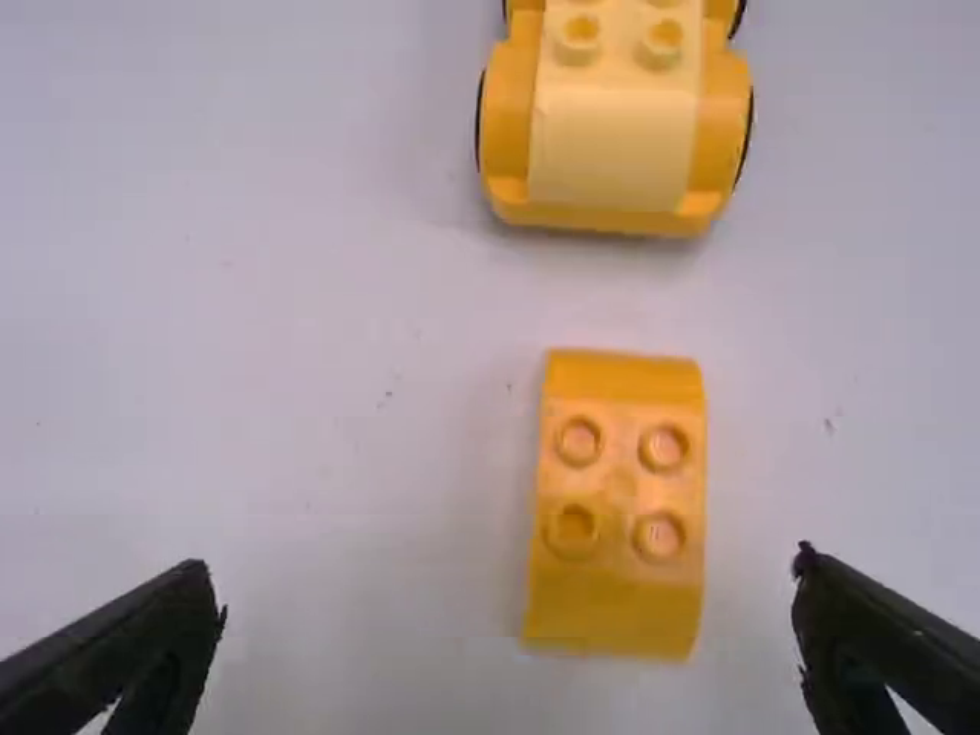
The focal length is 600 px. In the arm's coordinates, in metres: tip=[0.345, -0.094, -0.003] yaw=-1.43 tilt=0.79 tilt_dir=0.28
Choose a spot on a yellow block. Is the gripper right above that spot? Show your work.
Yellow block: pixel (620, 487)
Spot straight below the gripper: (519, 587)
Gap right in the image ≈ 0.020 m
Gap up in the image ≈ 0.017 m
Image right, in the arm's axes = (cos(yaw), sin(yaw)) = (cos(-1.43), sin(-1.43)) = (0.140, -0.990)
Image up, in the arm's axes = (-sin(yaw), cos(yaw)) = (0.990, 0.140)
Move = gap right · image right + gap up · image up = 0.020 · (0.140, -0.990) + 0.017 · (0.990, 0.140) = (0.020, -0.017) m
New position = tip + move = (0.345, -0.094) + (0.020, -0.017) = (0.365, -0.111) m
Distance to move = √(0.020² + (-0.017)²) = 0.026 m
Lined up (within 0.02 m)? 0.026 ≥ 0.02, so no
